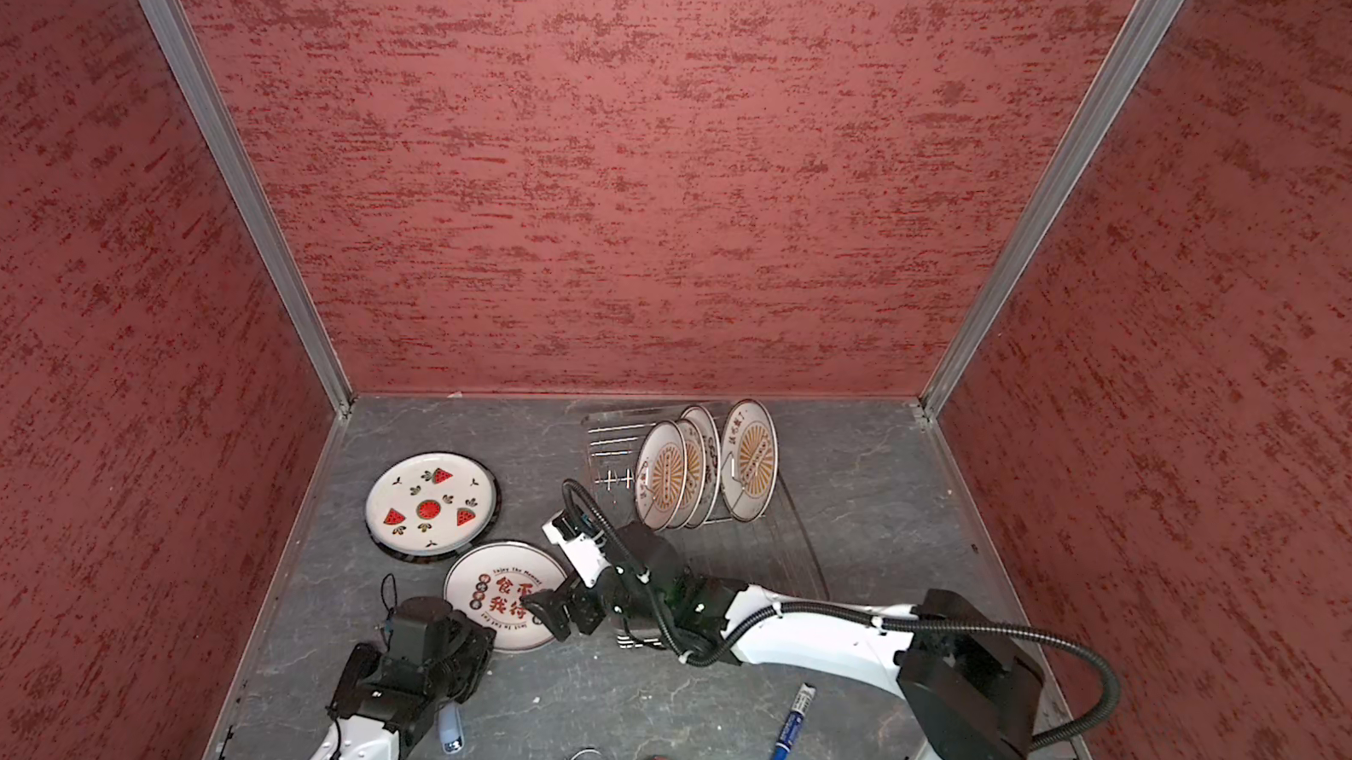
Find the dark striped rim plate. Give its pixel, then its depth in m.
(428, 506), 1.039 m
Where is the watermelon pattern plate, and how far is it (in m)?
(428, 503), 1.042 m
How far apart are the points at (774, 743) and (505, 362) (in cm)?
81.2
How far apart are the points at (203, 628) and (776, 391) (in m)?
1.067
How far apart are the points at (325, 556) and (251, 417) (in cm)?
25.0
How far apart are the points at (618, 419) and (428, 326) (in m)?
0.396
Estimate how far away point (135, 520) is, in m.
0.730
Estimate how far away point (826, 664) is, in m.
0.550
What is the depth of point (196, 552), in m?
0.840
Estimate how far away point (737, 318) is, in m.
1.134
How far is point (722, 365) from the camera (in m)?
1.219
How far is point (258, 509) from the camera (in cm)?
99.4
